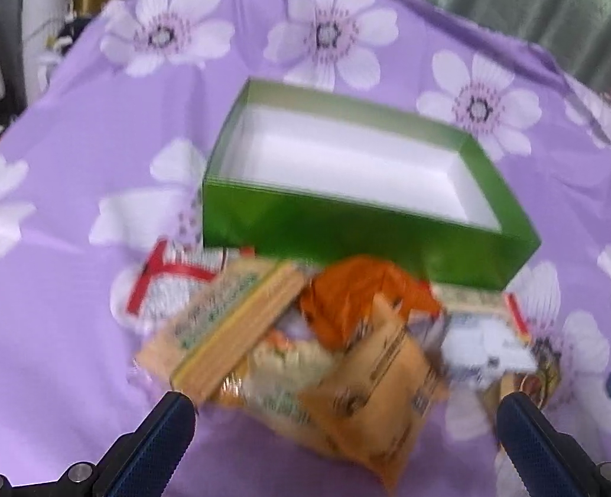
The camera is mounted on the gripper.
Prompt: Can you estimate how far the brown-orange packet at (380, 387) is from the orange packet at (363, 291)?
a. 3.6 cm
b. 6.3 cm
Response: b

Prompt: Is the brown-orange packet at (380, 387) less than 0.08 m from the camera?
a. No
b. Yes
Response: a

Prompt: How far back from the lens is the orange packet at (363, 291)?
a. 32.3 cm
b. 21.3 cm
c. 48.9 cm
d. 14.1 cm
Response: b

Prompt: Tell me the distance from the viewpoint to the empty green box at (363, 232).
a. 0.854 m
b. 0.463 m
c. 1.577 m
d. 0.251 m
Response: d

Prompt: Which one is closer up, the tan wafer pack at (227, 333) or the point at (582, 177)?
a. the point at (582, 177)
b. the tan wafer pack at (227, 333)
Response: b

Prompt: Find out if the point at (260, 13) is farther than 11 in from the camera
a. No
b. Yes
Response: b

